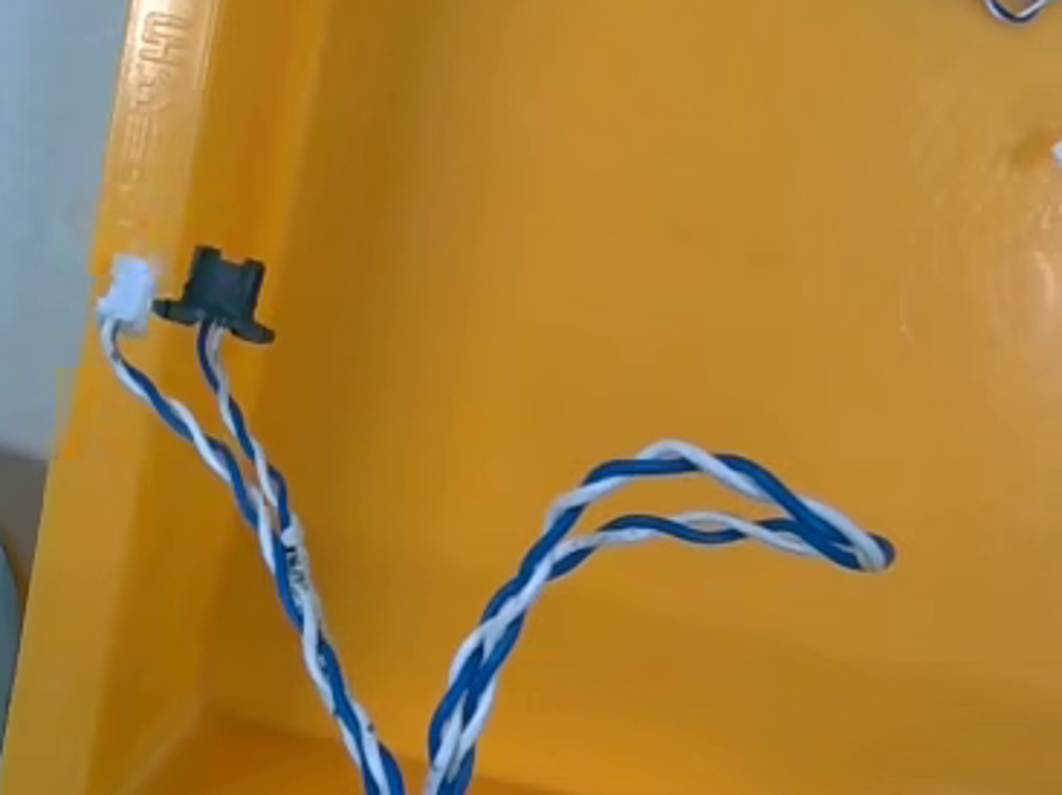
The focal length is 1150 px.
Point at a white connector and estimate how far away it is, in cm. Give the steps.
Location: (131, 290)
Edge pixels: (117, 328), (143, 258)
Apparent span = √((143 − 117)² + (328 − 258)²) = 75 px
True span ≈ 1.3 cm
Distance from the camera = focal length × true span ÷ apparent span = 1150 × 1.3 ÷ 75 = 19.9 cm
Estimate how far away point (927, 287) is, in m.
0.246
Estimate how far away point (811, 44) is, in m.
0.240
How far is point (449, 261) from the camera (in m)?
0.253
